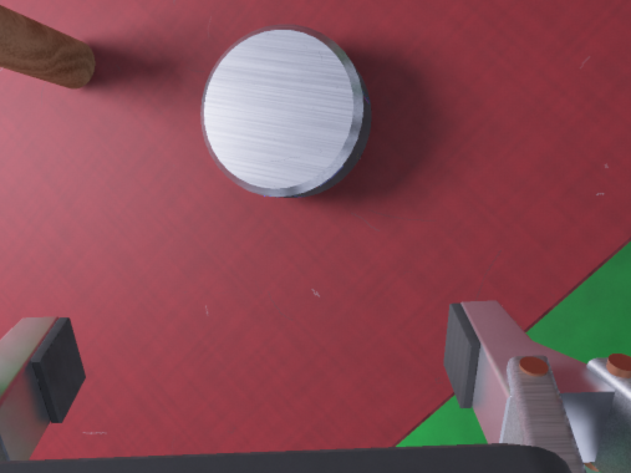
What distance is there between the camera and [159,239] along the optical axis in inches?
12.43

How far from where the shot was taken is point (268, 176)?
260 mm

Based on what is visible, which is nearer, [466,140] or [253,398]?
[466,140]

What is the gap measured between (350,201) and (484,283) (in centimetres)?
8.1

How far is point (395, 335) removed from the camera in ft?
0.93

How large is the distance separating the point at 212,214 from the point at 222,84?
7.8 cm

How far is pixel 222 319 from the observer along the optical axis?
0.31 m

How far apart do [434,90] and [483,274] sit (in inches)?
3.84

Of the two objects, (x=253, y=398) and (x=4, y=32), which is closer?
(x=4, y=32)

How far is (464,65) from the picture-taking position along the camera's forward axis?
26.7 cm

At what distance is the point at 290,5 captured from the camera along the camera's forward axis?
288mm

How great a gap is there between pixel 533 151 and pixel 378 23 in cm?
10.3

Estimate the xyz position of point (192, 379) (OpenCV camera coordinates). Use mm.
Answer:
(-74, 85, 315)

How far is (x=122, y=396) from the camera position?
328 millimetres

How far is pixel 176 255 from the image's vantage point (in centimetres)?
31.4

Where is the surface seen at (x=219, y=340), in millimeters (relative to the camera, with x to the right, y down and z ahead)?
(-56, 61, 309)

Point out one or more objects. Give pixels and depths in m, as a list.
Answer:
- cylinder (18, 42): 0.263 m
- can (285, 112): 0.256 m

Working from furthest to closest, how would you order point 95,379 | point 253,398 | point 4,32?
point 95,379 > point 253,398 > point 4,32
